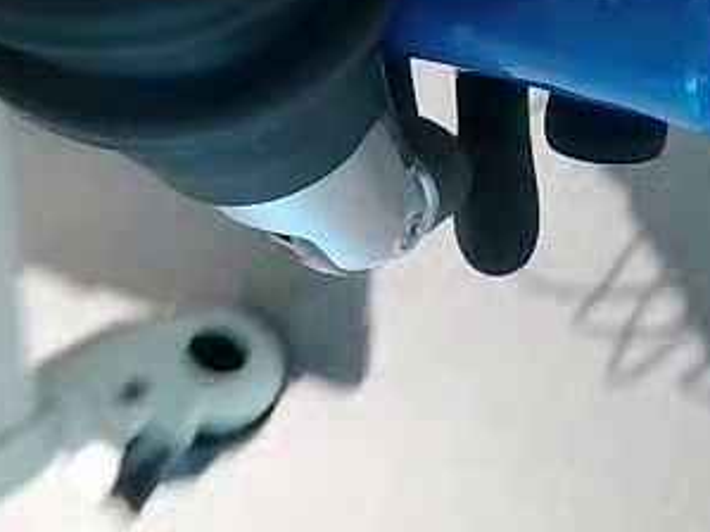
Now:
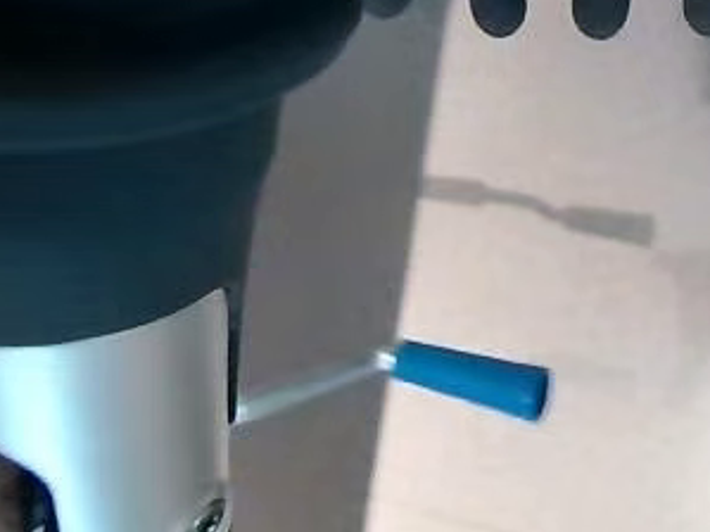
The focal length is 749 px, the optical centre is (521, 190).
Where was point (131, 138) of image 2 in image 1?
on the gripper
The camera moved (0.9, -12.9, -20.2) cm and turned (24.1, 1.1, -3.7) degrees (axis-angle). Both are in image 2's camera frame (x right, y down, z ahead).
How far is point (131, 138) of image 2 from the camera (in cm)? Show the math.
Same point in image 1: it moves with the camera, so can't triangulate
Depth by eye ≈ 5.5 cm
